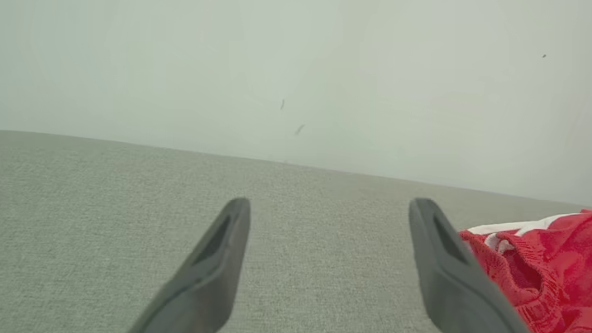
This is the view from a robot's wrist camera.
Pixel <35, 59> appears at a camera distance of 0.532 metres.
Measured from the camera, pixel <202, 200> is 0.372 metres away.
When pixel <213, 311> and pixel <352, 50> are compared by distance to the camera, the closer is pixel <213, 311>.
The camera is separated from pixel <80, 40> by 0.531 metres.
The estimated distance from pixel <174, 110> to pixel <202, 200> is 0.252 metres.
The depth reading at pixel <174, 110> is 0.582 metres.
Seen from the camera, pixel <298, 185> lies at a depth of 0.435 metres.
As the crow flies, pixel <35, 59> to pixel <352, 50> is 0.417 metres.
